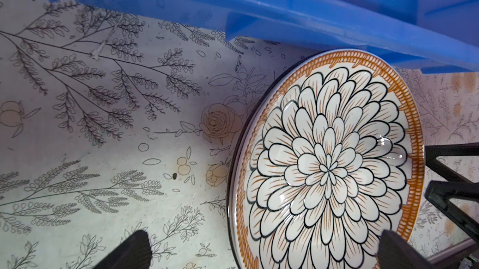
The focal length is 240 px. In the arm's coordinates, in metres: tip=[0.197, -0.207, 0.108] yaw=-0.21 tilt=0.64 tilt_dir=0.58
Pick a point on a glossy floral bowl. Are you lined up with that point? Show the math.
Glossy floral bowl: pixel (328, 176)
Going straight down, the gripper lands at: (201, 176)
Offset right in the image ≈ 0.114 m
Offset up in the image ≈ -0.012 m
Image right, in the arm's axes = (cos(yaw), sin(yaw)) = (cos(-0.21), sin(-0.21)) = (0.978, -0.208)
Image up, in the arm's axes = (-sin(yaw), cos(yaw)) = (0.208, 0.978)
Move = offset right × image right + offset up × image up = 0.114 × (0.978, -0.208) + (-0.012) × (0.208, 0.978) = (0.109, -0.035) m
Target = tip + move = (0.197, -0.207) + (0.109, -0.035) = (0.306, -0.242) m
Length of the move = √(0.109² + (-0.035)²) = 0.114 m
Lined up (within 0.02 m)? 0.114 ≥ 0.02, so no
